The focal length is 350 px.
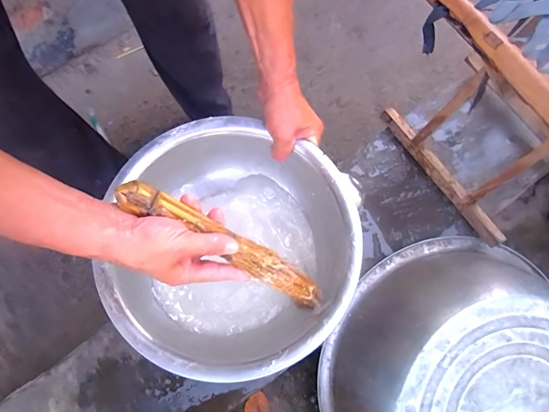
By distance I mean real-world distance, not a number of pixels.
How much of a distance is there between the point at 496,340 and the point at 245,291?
0.365m

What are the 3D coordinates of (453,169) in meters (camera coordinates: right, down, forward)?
(0.345, -0.068, 0.687)

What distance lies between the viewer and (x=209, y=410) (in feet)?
1.913

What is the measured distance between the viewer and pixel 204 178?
1.704 ft

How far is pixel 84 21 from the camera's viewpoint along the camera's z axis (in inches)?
41.22

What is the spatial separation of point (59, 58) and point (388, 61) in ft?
3.208

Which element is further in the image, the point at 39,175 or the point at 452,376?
the point at 452,376

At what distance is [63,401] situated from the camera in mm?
600

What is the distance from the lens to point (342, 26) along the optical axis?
1.123 m

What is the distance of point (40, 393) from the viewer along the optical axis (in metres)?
0.612

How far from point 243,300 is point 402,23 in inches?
40.56

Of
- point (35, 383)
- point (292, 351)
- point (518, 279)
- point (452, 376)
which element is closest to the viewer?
point (292, 351)

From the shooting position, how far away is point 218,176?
0.523m

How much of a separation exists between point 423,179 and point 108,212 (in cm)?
57.7

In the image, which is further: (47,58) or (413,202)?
(47,58)

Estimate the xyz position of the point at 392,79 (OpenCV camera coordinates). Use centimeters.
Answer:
(35.4, -37.4, 108.5)

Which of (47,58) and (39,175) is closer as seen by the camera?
(39,175)

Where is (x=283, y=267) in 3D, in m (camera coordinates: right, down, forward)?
(0.010, 0.071, 0.394)

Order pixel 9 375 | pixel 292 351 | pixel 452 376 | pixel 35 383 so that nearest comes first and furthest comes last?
pixel 292 351 < pixel 452 376 < pixel 35 383 < pixel 9 375

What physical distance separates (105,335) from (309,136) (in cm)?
50.1

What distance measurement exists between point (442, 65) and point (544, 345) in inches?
33.08

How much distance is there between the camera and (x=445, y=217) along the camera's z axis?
2.152ft

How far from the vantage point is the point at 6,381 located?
87.2 cm
